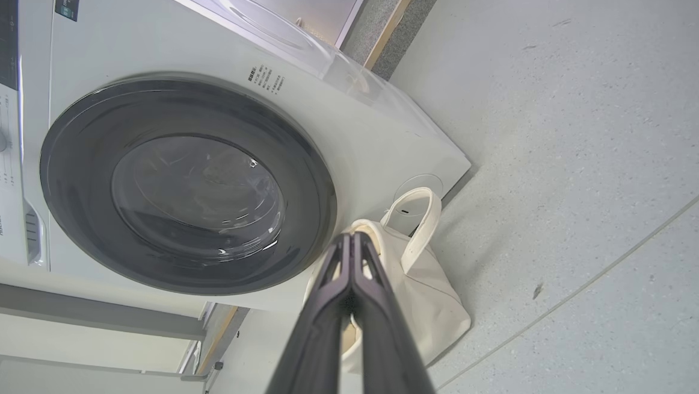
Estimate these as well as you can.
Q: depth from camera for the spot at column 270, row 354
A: 131.0 cm
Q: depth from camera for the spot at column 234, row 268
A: 64.4 cm
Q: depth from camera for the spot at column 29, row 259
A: 55.4 cm
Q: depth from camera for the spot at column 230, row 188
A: 56.9 cm
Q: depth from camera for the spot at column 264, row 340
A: 142.2 cm
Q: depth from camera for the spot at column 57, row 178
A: 43.4 cm
